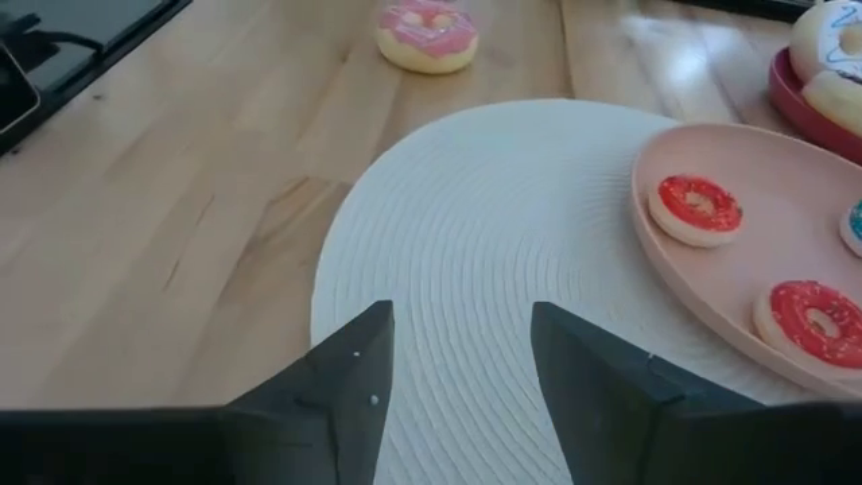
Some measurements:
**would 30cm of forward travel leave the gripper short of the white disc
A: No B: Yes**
A

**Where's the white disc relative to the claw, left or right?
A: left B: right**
B

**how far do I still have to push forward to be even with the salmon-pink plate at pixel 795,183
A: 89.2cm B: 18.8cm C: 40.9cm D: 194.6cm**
B

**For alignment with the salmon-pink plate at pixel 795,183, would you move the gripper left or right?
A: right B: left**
A

